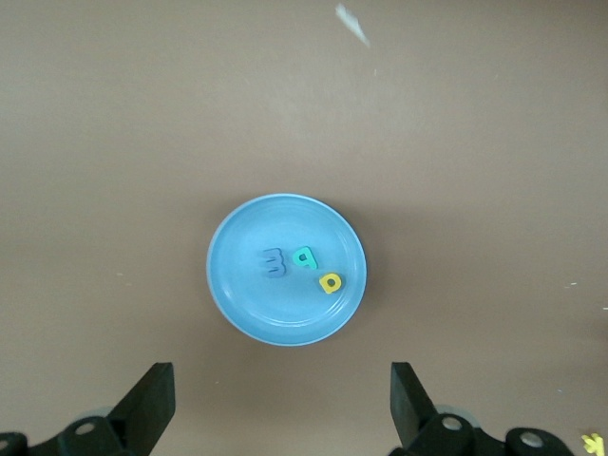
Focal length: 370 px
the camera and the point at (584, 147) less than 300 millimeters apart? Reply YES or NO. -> NO
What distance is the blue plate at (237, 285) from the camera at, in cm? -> 47.3 centimeters
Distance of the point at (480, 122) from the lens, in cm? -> 43.2 centimeters
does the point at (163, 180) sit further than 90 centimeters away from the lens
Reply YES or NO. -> NO
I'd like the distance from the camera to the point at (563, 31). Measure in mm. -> 410 millimeters
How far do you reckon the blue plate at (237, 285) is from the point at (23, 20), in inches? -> 15.9 inches
